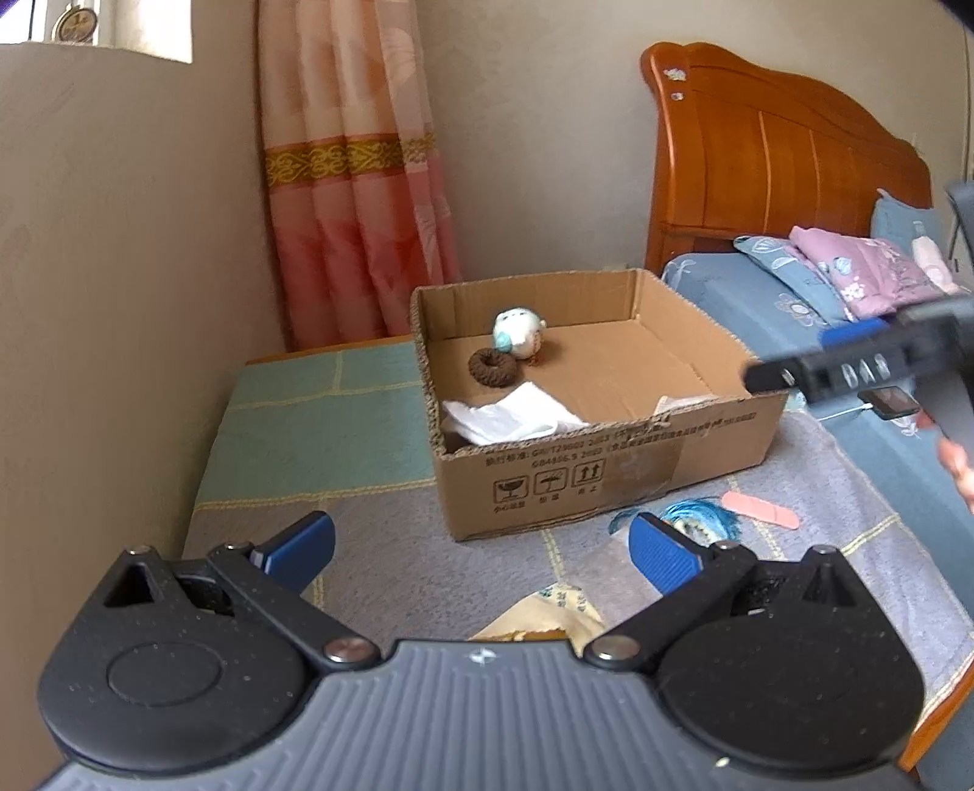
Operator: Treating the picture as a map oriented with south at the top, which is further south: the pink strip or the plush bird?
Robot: the plush bird
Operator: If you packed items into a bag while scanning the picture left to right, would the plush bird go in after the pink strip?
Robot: no
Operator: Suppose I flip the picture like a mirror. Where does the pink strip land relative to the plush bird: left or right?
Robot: left
